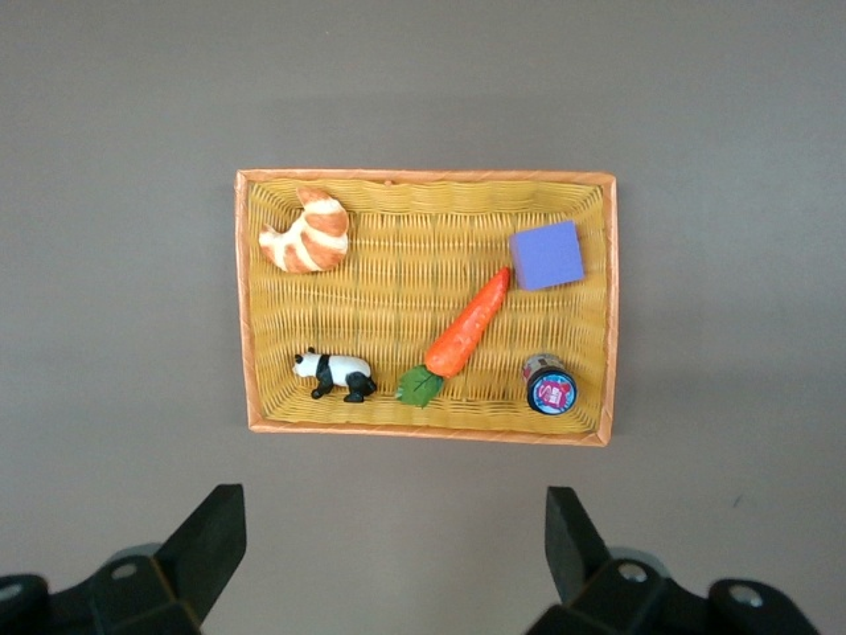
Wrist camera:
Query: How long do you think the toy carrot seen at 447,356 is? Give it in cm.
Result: 16.9 cm.
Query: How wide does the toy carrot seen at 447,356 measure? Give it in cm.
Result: 3.7 cm.
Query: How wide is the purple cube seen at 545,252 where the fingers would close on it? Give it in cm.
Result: 6.6 cm.
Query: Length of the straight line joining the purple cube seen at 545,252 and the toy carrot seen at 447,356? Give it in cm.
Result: 15.3 cm.
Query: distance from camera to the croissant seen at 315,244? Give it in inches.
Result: 21.8 in.
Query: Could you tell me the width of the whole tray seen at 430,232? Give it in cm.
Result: 28.0 cm.
